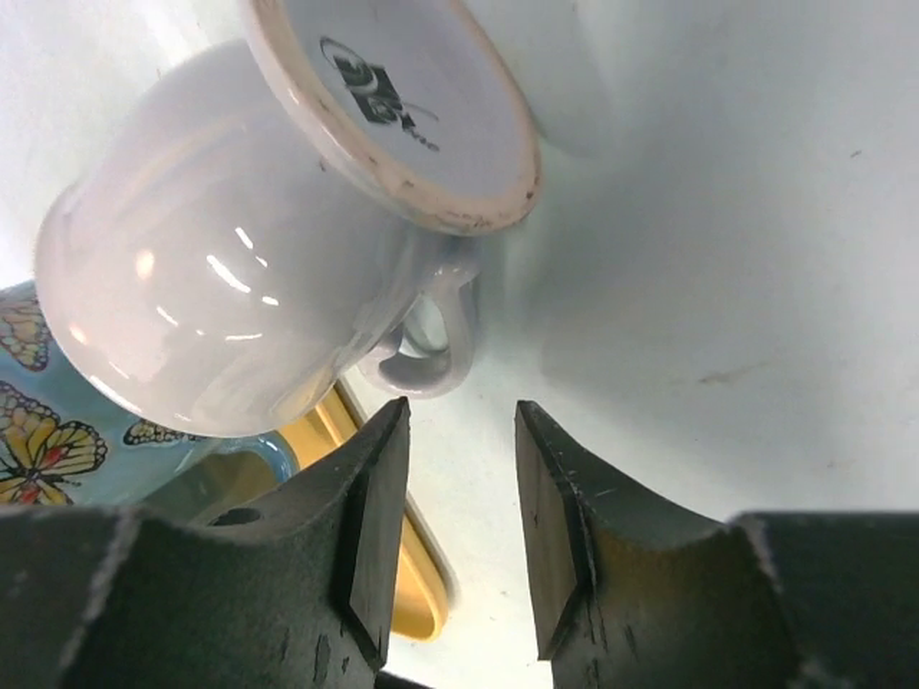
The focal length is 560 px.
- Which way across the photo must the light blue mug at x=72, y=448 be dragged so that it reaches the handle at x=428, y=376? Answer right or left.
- Right
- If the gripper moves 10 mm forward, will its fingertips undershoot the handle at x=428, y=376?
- Yes
